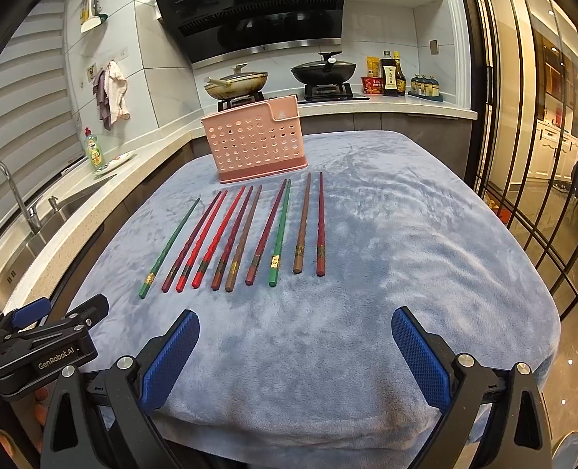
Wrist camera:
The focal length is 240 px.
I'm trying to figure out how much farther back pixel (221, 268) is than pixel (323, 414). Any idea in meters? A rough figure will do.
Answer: About 0.13 metres.
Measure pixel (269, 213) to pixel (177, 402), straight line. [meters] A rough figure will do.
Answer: Roughly 0.27 metres in a straight line.
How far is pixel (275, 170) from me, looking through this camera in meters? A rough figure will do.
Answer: Its depth is about 0.46 metres.
